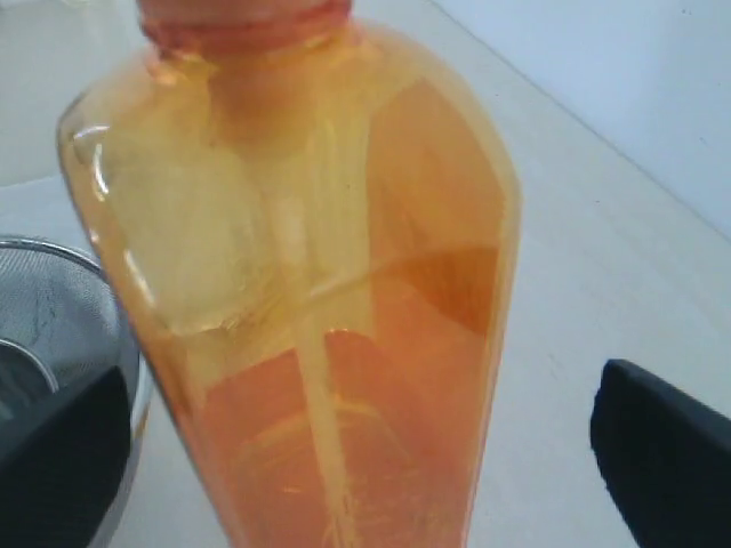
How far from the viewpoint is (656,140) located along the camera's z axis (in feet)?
1.309

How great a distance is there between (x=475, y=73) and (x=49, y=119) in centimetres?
40.6

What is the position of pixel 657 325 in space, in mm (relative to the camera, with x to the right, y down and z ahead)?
(166, 43, 322)

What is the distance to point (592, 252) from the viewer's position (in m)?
0.363

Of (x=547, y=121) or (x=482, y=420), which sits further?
(x=547, y=121)

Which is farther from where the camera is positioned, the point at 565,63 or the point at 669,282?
the point at 565,63

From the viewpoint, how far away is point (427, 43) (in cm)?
61.7

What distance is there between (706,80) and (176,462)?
1.213ft

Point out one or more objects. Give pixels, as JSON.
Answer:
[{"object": "bottle", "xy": [332, 263]}]

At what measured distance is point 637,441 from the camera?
0.091m

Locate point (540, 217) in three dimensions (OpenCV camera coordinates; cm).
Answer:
(12.3, -2.3, 39.1)

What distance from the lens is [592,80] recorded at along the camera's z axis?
44.6 cm

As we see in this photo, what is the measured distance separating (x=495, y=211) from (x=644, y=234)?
9.7 centimetres

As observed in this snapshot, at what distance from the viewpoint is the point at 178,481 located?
26.5cm

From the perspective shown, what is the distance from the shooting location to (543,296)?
33.8 centimetres

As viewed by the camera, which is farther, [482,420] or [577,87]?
[577,87]

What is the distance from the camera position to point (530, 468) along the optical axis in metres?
0.264

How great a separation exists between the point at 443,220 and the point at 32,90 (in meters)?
0.460
